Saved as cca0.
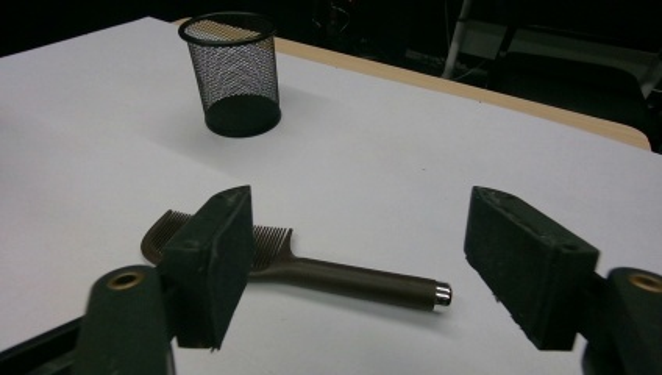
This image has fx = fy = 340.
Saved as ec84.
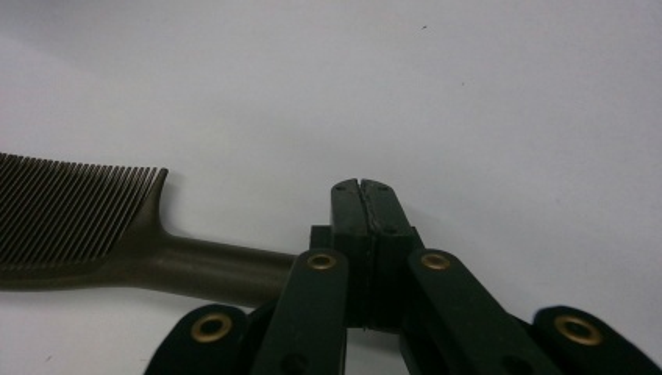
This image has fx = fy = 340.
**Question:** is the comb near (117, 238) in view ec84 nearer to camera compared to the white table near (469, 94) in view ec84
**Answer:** yes

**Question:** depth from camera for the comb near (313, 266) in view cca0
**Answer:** 21.8 cm

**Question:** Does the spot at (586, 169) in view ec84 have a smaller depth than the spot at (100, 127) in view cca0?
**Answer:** yes

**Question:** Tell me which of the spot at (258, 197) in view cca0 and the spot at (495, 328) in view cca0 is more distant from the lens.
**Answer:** the spot at (258, 197) in view cca0

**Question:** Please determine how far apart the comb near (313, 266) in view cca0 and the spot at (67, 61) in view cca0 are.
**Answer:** 49.3 cm

